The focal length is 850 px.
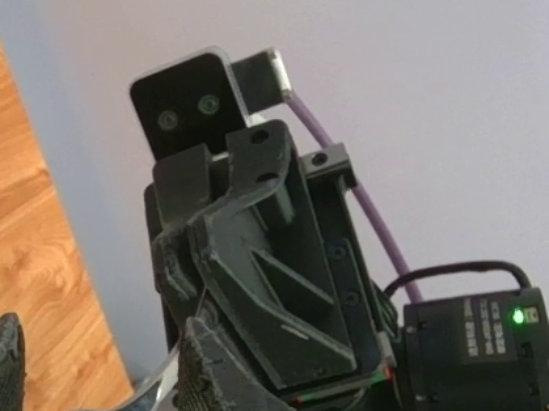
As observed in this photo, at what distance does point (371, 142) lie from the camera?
761 millimetres

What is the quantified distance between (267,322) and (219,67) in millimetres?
145

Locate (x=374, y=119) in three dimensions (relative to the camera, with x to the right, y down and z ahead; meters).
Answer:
(0.080, -0.072, 0.755)

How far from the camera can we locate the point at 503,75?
730 millimetres

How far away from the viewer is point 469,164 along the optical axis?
759 mm

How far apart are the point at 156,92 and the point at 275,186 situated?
93 mm

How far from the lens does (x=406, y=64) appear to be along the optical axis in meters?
0.74

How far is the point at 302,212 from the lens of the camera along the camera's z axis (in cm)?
30.1

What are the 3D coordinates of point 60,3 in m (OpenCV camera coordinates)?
(-0.192, -0.183, 0.751)

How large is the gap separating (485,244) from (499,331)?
44.9cm

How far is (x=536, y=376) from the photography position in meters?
0.34

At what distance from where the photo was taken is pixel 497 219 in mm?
771

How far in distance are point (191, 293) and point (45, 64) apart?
0.61m

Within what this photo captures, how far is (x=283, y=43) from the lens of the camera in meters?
0.74

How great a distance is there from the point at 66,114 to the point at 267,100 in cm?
47.2

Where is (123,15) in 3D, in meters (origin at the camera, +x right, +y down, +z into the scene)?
(-0.135, -0.170, 0.750)

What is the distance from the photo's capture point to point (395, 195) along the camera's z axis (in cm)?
77.5
